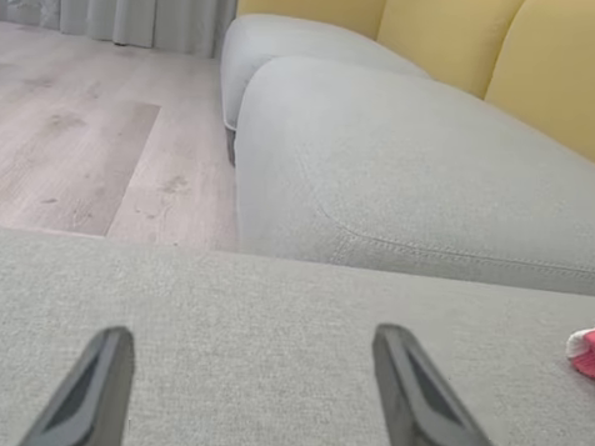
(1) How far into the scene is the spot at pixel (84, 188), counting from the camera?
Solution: 1.43 m
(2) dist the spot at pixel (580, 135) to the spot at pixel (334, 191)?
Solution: 0.75 m
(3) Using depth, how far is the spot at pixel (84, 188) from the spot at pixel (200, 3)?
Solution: 2.41 m
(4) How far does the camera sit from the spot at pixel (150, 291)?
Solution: 0.33 m
